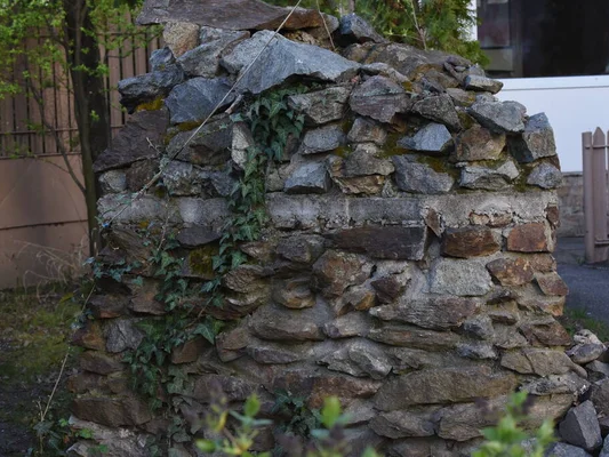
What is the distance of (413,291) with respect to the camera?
7.94 m

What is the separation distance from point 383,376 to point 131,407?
1305mm

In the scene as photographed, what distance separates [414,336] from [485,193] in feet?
2.04

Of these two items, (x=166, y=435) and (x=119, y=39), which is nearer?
(x=166, y=435)

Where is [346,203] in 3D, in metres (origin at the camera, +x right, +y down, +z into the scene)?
(0.17, -0.10, 8.11)

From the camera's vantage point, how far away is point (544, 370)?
25.9 feet

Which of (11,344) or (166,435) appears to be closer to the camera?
(166,435)

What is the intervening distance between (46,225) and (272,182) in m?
11.5

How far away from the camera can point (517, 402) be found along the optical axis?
394 centimetres

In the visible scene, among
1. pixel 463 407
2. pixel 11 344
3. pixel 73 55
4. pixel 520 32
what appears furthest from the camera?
pixel 520 32

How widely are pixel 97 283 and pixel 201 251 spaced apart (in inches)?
23.4

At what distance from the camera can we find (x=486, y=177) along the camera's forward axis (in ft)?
25.8

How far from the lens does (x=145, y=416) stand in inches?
340

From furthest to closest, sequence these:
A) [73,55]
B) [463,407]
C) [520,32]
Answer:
[520,32]
[73,55]
[463,407]

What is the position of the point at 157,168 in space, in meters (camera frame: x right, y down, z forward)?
(-0.63, -0.26, 8.82)

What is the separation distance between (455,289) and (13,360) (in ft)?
23.7

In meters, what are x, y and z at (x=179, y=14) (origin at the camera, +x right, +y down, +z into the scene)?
(-0.56, -0.96, 9.17)

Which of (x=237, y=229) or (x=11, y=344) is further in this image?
(x=11, y=344)

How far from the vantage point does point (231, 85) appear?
28.5 feet

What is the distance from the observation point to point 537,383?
7843 millimetres

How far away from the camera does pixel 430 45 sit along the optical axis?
12.0 m

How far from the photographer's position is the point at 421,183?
25.9 feet

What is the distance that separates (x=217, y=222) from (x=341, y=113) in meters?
0.74
